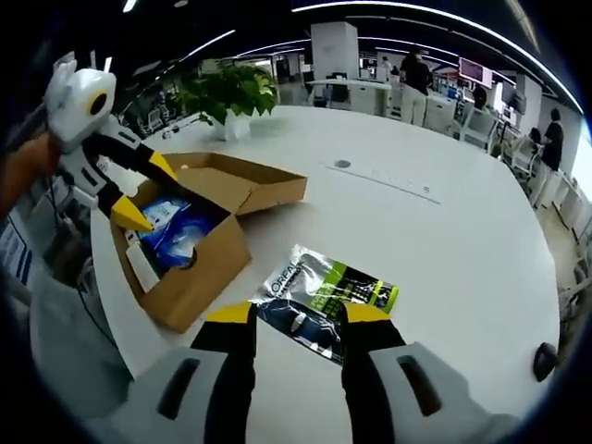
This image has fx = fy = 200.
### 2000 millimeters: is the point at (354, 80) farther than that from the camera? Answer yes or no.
Yes.

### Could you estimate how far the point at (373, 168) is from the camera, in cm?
Its depth is about 43.2 centimeters.

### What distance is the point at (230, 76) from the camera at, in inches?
Depth: 18.8 inches.

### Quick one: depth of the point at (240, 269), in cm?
It's roughly 25.9 centimeters from the lens.

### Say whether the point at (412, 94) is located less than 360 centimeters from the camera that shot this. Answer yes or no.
Yes.

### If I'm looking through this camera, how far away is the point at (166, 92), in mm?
Somewhere near 4012 millimeters.

